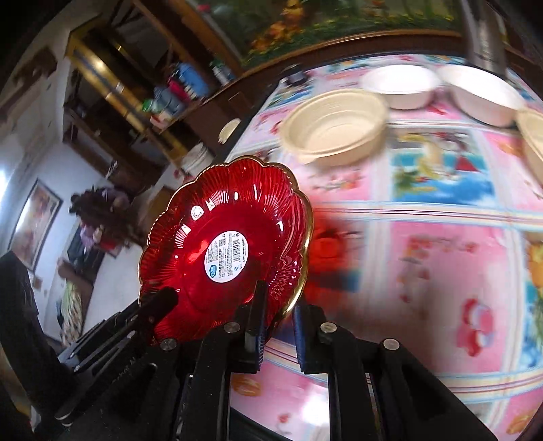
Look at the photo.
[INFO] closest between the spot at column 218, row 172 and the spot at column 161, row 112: the spot at column 218, row 172
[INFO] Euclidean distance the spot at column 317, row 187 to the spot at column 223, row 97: 140 cm
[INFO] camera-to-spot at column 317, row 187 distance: 24 cm
